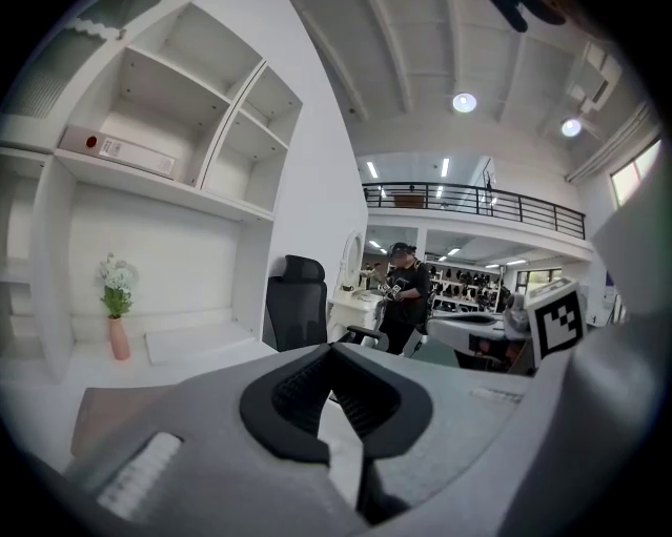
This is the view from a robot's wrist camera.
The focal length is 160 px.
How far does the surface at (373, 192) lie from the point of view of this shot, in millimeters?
4399 millimeters
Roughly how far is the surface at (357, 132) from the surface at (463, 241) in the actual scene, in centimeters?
462.6 centimeters
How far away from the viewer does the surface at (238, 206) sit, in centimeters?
43.4 centimeters
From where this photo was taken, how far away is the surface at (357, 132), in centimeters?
402.0 centimeters
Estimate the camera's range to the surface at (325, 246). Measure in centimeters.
140.5 centimeters
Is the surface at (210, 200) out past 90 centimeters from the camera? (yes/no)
no
